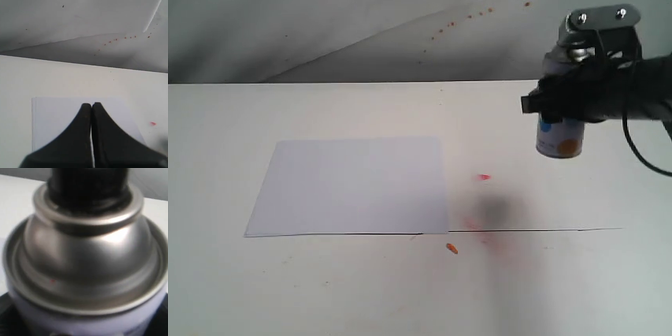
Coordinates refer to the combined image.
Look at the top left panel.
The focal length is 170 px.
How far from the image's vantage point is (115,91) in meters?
0.63

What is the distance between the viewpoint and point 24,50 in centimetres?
69.7

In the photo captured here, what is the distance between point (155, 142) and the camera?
1.653ft

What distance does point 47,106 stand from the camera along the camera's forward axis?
19.31 inches

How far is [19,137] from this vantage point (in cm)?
40.6

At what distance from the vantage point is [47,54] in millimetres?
733

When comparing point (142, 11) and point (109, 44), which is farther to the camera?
point (109, 44)

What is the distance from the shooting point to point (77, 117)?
0.310 ft

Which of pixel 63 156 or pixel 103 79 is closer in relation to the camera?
pixel 63 156

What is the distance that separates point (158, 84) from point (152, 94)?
93 mm

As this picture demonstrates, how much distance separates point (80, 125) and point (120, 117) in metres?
0.47

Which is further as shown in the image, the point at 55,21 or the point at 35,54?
the point at 35,54

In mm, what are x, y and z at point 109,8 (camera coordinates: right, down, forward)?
(96, -284, 638)

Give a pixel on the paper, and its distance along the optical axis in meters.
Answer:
[56,116], 0.476 meters

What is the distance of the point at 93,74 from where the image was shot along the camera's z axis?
66.9 cm

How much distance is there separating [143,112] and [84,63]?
360 millimetres

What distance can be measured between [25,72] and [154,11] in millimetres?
550

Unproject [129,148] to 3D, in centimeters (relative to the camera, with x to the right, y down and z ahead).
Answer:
(1.6, 2.3, 6.3)
